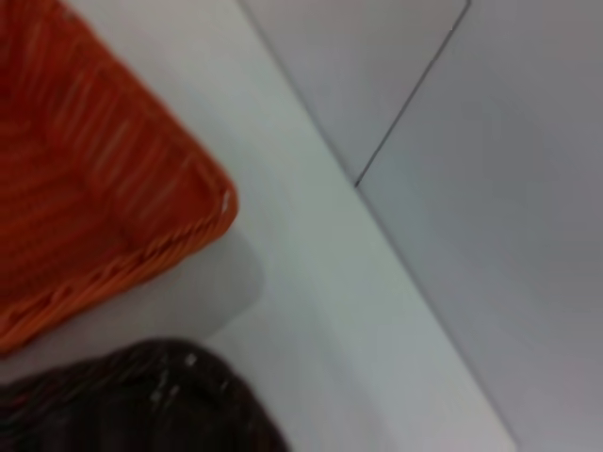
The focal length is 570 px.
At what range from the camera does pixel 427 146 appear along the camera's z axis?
410 millimetres

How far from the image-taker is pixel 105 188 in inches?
14.97

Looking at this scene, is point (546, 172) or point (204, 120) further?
point (204, 120)

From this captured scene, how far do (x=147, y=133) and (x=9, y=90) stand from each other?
0.453ft

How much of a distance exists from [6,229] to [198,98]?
19.3 cm

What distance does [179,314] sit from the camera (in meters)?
0.367

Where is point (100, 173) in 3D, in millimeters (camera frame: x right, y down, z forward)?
(-138, -36, 381)

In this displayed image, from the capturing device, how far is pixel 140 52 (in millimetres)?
490

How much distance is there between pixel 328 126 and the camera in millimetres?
503

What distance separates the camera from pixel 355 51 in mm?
451

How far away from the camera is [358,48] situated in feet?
1.468

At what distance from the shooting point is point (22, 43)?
397 millimetres

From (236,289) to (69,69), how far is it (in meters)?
0.182

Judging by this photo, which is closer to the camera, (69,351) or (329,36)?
(69,351)

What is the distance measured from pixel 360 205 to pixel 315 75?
12.5 cm

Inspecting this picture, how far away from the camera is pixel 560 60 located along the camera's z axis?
31.5 cm

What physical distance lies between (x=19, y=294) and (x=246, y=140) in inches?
8.39

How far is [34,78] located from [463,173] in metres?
0.302

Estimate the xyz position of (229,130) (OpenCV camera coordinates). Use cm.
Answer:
(-6.5, -8.1, 47.3)

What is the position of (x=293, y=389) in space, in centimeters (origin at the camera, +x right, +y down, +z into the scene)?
(-0.9, 10.3, 36.4)
